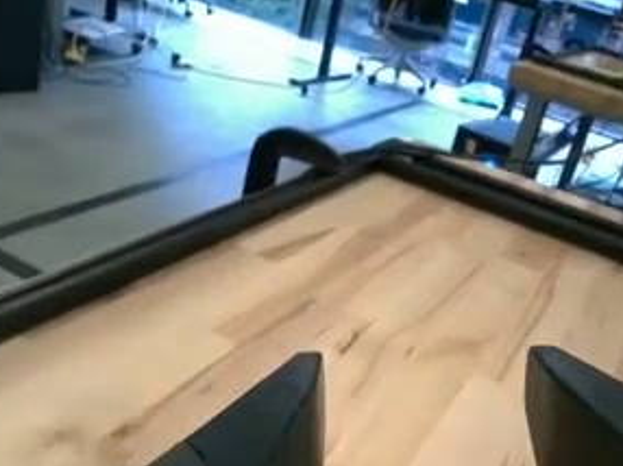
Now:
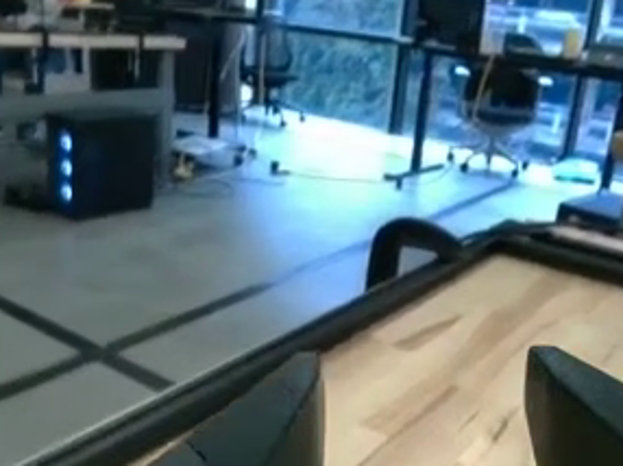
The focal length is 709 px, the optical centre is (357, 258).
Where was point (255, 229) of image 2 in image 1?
[150, 124]
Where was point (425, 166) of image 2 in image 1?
[333, 75]
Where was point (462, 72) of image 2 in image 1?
out of view
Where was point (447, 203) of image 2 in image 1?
[351, 115]
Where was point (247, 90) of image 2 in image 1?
out of view
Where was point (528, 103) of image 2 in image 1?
[441, 20]
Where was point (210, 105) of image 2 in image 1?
out of view
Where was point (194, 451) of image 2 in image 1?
on the gripper
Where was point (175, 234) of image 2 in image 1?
[62, 121]
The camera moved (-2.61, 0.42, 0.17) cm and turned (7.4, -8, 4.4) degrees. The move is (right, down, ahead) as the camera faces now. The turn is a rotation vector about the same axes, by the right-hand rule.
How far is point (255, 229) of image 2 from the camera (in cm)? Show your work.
Match in image 1: (150, 124)
Lens distortion: small
Corrected for the turn = (150, 124) rotated by (-7.4, 8, -4.4) degrees = (250, 232)
Disparity in x = 250 - 255 = -5 px, too small to triangulate
Depth by eye: about 358.5 cm
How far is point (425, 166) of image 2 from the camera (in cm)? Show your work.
Match in image 1: (333, 75)
Lens distortion: small
Corrected for the turn = (333, 75) rotated by (-7.4, 8, -4.4) degrees = (421, 168)
Disparity in x = 421 - 425 = -4 px, too small to triangulate
Depth by eye: about 516.0 cm
